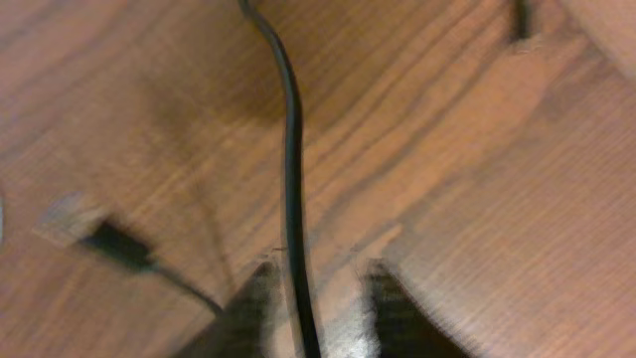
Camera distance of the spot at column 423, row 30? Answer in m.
0.190
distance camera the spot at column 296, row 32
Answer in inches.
7.5
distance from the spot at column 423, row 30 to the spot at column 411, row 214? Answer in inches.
4.3
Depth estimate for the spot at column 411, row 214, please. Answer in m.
0.189
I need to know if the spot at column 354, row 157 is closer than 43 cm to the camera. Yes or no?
Yes.
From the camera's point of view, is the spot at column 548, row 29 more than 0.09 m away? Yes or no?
Yes.
